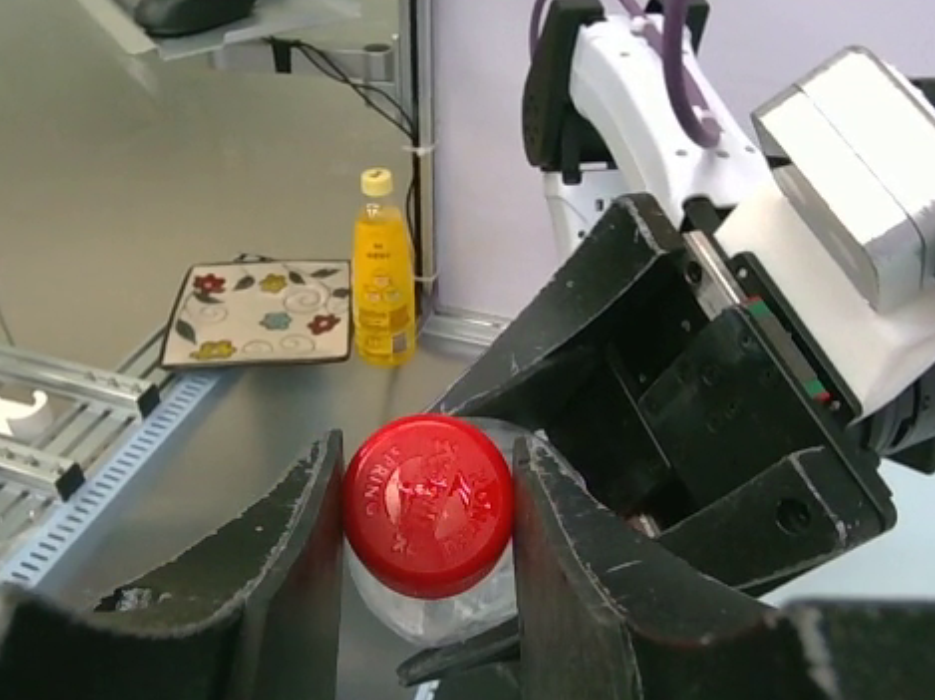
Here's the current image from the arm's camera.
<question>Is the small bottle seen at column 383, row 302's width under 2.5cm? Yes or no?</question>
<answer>no</answer>
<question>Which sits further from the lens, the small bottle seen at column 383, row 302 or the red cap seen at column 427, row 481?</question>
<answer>It would be the small bottle.</answer>
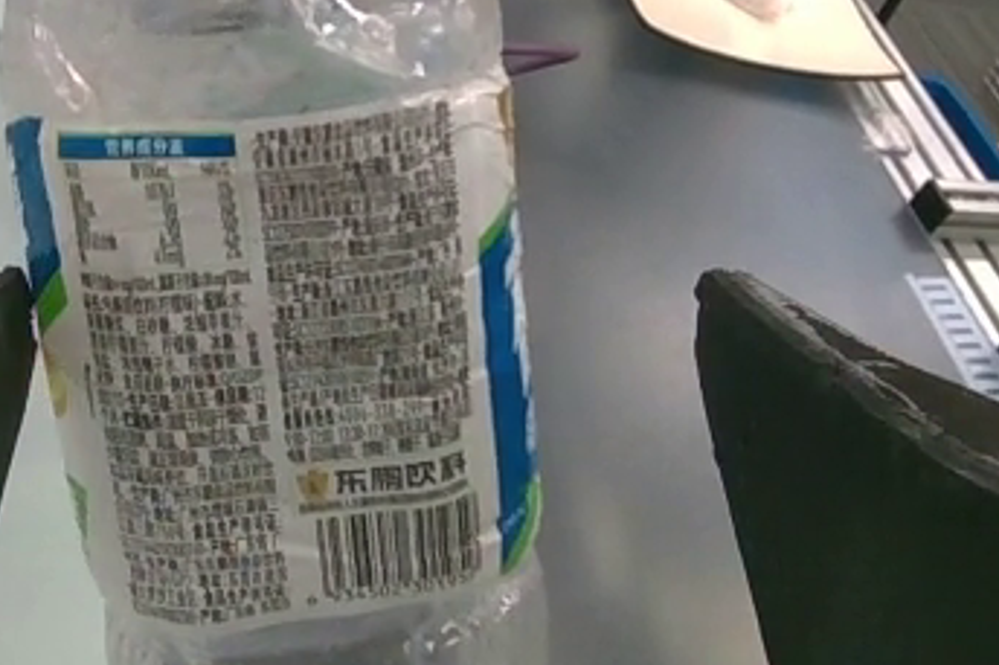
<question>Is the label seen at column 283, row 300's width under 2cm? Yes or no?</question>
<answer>no</answer>
